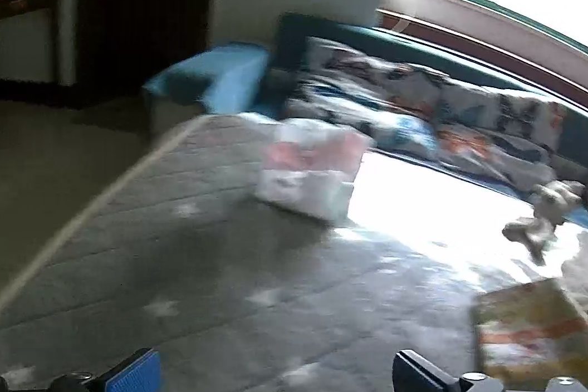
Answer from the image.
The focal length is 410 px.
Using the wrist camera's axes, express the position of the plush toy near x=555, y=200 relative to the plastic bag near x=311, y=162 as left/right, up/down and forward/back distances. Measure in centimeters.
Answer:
Right: 34.0 centimetres, down: 1.4 centimetres, forward: 8.0 centimetres.
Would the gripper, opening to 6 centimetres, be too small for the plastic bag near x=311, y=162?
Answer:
Yes.
